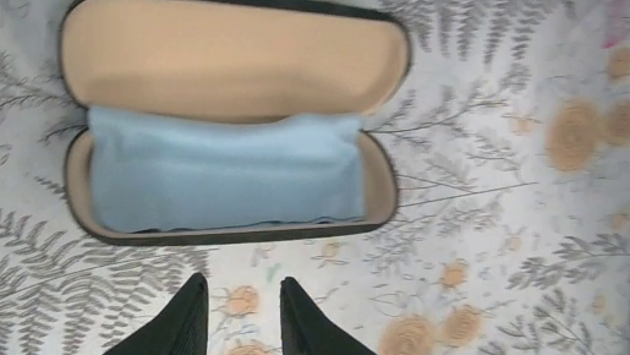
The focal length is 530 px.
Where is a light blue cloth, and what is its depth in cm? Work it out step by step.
Pixel: (291, 186)
Endpoints: (91, 169), (361, 169)
Size in pixels = 361 − 91 = 270 px
Physical size ≈ 14.0 cm
Depth = focal length × physical size ÷ size in pixels = 530 × 14.0 ÷ 270 = 27.5 cm
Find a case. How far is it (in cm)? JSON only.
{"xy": [217, 55], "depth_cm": 24.5}
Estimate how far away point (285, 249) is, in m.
0.291
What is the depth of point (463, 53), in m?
0.298
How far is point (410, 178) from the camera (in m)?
0.306
